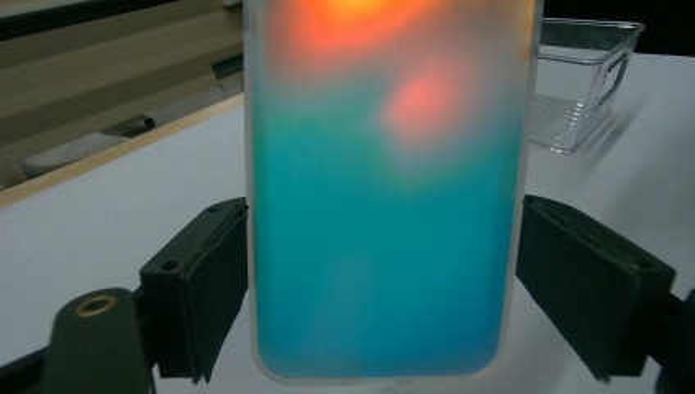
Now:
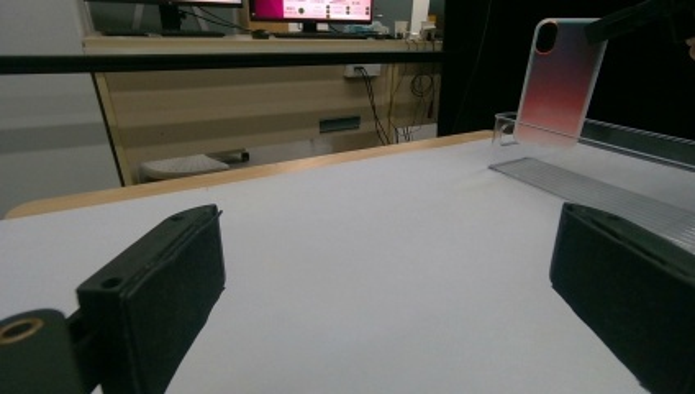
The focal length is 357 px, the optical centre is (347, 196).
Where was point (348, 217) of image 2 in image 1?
[180, 204]
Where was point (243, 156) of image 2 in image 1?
[147, 123]
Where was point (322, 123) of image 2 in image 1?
[216, 67]
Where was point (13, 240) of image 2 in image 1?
out of view
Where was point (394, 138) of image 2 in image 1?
hidden
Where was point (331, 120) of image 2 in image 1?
[227, 61]
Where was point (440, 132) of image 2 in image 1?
hidden
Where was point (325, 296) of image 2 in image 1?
hidden
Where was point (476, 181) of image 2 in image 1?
hidden
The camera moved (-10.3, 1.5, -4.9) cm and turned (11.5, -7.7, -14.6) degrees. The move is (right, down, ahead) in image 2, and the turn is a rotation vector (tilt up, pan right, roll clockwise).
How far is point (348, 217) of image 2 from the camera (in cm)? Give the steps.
In image 1: (180, 204)
Lens distortion: small
Without the rotation = (180, 204) rotated by (-11.5, 7.7, 14.6) degrees = (228, 239)
Parallax in x = 228 - 348 = -120 px
Pixels from centre = 228 - 347 = -119 px
Depth = (focal length · move right - pixels from centre · move ahead) / parallax = (357 · (-10.3) - (-119) · (-4.9)) / (-120) = (-3677.1 - 583.1) / (-120) = -4260.2 / (-120) = 35.5 cm
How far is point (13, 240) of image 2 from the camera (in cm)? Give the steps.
In image 1: out of view, so can't triangulate
Estimated depth ≈ 29.8 cm
